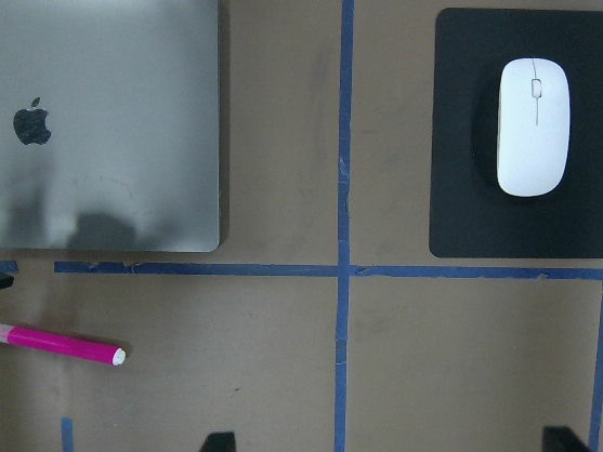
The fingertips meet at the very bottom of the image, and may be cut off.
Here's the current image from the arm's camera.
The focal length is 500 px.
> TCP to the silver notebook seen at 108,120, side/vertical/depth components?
left: 210 millimeters, up: 143 millimeters, forward: 269 millimeters
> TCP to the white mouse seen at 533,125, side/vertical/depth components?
right: 135 millimeters, up: 137 millimeters, forward: 260 millimeters
